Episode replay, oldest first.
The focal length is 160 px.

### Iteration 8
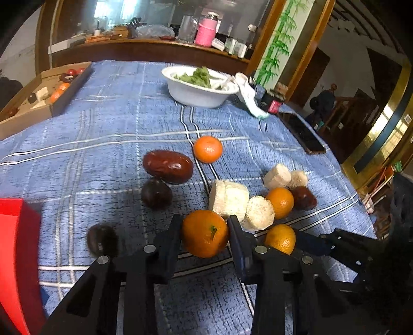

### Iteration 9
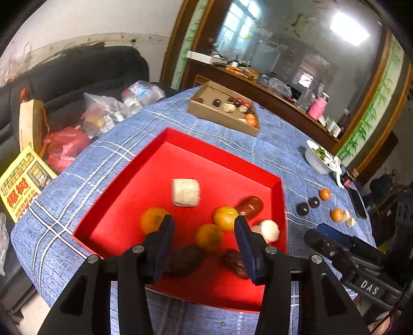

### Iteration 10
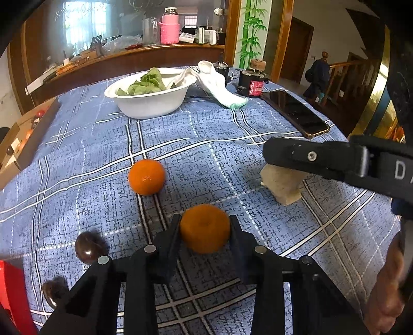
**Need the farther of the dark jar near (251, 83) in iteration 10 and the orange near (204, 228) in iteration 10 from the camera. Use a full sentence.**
Out of the dark jar near (251, 83) in iteration 10 and the orange near (204, 228) in iteration 10, the one further from the camera is the dark jar.

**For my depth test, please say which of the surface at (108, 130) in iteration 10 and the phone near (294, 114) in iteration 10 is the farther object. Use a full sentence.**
Looking at the surface at (108, 130) in iteration 10 and the phone near (294, 114) in iteration 10, the one further back is the phone near (294, 114) in iteration 10.

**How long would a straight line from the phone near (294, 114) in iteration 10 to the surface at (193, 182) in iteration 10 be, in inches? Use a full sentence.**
The vector from the phone near (294, 114) in iteration 10 to the surface at (193, 182) in iteration 10 has a length of 9.5 inches.

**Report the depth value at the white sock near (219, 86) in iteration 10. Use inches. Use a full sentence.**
The distance from the camera to the white sock near (219, 86) in iteration 10 is 9.9 inches.

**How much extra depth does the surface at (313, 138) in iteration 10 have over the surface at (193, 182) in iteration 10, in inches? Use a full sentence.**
The surface at (313, 138) in iteration 10 is farther from the camera than the surface at (193, 182) in iteration 10 by 2.8 inches.

